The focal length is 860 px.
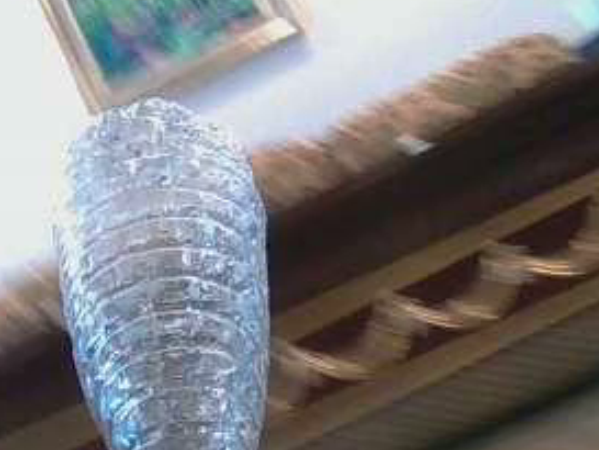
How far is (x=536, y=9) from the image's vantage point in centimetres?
291.2

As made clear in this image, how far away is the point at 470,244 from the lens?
777 mm

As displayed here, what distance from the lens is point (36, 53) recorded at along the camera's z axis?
9.352 ft

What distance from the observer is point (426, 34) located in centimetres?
291.5

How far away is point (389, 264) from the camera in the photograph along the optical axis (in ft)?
2.526

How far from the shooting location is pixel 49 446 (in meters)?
0.747

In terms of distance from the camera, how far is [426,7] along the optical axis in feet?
9.588

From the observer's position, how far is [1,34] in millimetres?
2851

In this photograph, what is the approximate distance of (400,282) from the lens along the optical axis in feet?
2.533
